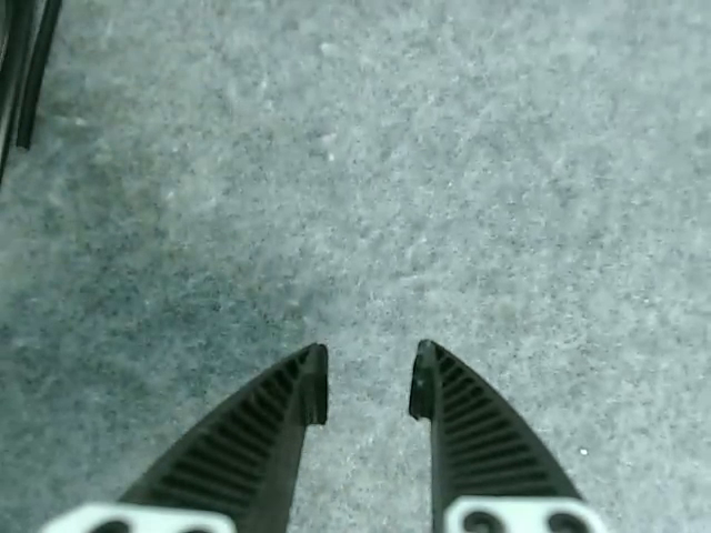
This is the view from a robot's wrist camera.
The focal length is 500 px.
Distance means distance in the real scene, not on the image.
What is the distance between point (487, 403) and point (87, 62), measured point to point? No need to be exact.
18 cm
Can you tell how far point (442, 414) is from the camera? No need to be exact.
10 cm
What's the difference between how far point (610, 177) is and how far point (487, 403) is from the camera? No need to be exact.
8 cm
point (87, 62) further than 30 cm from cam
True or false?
false
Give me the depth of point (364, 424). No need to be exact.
17 cm
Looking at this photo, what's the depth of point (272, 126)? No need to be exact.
18 cm
